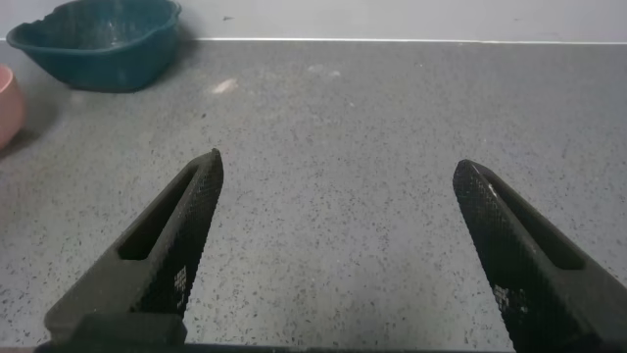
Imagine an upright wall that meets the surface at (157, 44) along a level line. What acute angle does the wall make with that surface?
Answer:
20 deg
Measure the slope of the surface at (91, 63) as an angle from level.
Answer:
68 deg
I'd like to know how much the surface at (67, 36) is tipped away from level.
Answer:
66 deg
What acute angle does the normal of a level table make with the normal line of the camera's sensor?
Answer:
45 deg
